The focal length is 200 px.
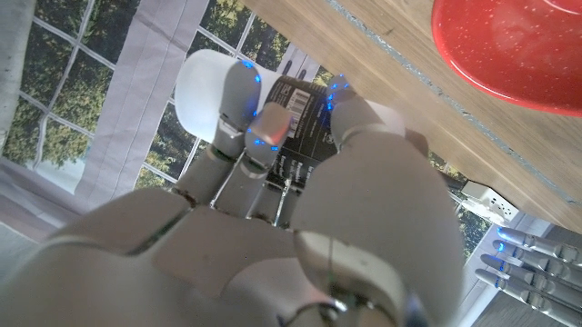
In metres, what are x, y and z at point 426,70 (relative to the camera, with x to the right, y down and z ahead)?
(0.207, -0.145, 0.318)

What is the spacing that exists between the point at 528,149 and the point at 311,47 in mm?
462

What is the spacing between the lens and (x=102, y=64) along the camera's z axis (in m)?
0.554

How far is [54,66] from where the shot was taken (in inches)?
21.65

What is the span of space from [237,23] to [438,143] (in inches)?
24.35

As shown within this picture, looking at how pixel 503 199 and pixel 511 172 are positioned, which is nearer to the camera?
pixel 511 172

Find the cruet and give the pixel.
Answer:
(305, 113)

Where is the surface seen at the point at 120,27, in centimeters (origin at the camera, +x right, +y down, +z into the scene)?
(-45.9, -34.9, 53.6)

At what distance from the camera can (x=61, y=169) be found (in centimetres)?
61.6

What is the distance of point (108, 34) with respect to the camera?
53.8cm

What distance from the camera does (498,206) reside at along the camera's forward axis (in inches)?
23.96

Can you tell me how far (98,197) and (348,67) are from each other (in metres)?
0.811

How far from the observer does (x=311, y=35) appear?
0.454m

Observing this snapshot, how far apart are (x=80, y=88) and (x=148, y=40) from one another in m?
0.234

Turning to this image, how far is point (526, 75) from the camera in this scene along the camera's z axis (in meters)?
0.178

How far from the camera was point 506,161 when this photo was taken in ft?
1.351

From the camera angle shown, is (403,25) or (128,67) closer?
(403,25)

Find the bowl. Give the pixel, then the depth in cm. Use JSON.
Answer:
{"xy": [518, 49], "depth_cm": 17.4}

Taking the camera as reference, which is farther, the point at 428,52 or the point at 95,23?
the point at 95,23
